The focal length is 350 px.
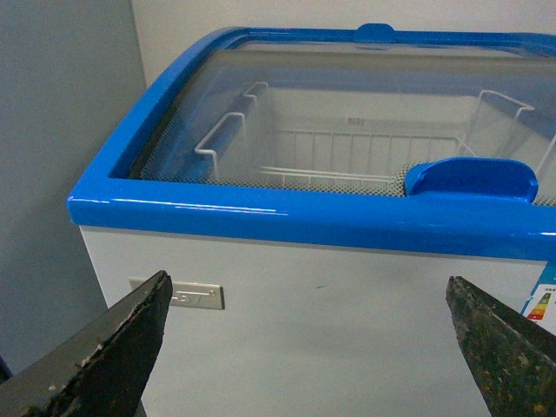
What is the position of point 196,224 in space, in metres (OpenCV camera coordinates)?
(-0.053, 0.007, 0.227)

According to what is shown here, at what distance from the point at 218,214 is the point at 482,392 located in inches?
6.58

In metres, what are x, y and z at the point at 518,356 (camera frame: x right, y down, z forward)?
(0.052, 0.031, 0.074)

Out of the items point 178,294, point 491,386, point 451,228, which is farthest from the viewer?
point 178,294

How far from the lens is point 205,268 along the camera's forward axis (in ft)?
0.82

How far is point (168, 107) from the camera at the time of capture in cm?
33.3

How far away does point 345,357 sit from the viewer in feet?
0.92

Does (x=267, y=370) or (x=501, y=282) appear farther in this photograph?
(x=267, y=370)

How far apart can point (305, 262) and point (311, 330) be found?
67 mm

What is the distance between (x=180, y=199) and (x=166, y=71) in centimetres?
21.0

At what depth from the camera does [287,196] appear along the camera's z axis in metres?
0.23

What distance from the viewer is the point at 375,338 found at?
10.44 inches

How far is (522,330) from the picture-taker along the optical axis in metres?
0.07

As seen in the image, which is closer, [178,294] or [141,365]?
[141,365]

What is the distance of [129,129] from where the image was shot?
0.926 feet

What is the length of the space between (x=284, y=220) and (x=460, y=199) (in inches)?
4.67

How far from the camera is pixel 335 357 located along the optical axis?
0.28m
